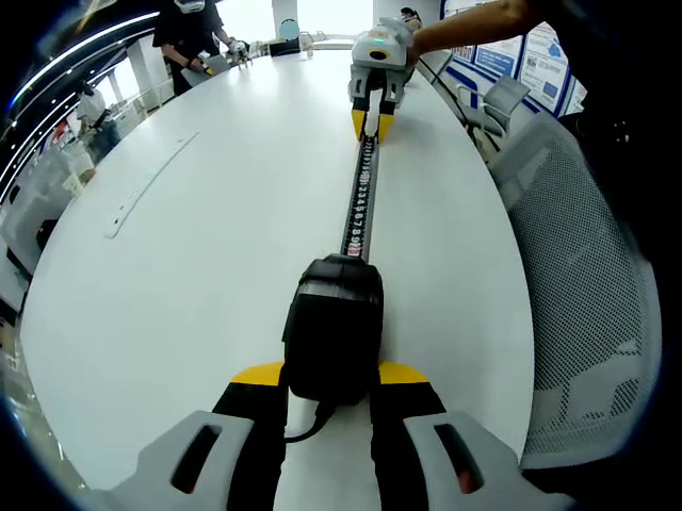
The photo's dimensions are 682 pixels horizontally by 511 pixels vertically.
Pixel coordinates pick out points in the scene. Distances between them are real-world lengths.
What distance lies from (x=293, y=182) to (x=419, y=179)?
164 millimetres

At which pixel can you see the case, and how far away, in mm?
[331, 326], 90 mm

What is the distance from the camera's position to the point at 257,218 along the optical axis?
0.773ft

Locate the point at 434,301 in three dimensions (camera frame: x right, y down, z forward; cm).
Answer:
(8.8, 3.7, 18.8)

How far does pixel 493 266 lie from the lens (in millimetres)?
206

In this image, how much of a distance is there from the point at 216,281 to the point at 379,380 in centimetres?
17.5

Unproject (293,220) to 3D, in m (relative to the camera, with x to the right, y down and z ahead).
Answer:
(-0.046, -0.042, 0.233)

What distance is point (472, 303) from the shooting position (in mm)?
186

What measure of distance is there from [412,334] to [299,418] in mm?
113

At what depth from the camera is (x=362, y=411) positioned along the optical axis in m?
0.139

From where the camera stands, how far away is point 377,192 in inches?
10.08

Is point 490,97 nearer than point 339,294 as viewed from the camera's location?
No

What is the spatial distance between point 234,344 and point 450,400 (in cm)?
18.7

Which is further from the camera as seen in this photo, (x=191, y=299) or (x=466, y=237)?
(x=466, y=237)

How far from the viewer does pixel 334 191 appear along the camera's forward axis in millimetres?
256

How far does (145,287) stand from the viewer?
189 mm

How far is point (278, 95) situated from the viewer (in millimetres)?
473
